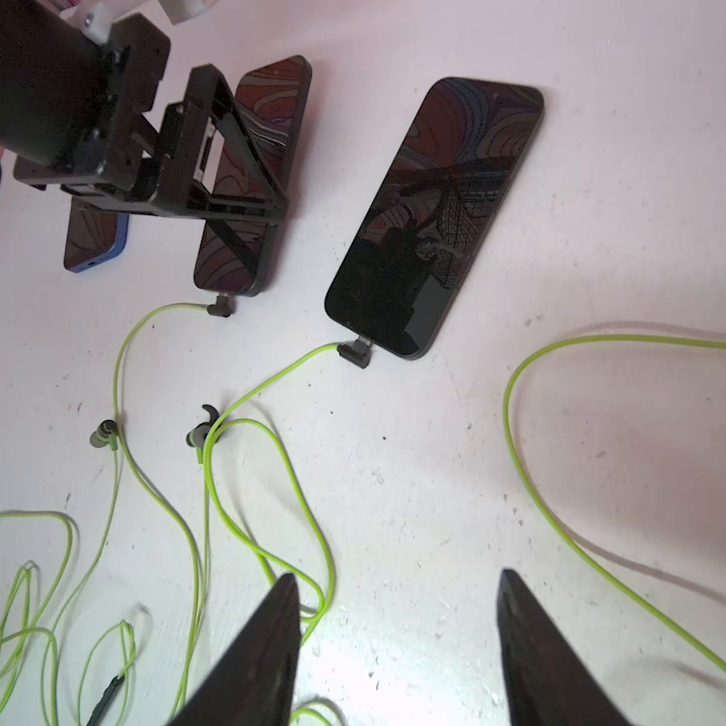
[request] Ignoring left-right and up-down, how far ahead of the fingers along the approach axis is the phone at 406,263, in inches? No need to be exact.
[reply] Approx. 6 inches
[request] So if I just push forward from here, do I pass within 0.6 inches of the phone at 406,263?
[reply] No
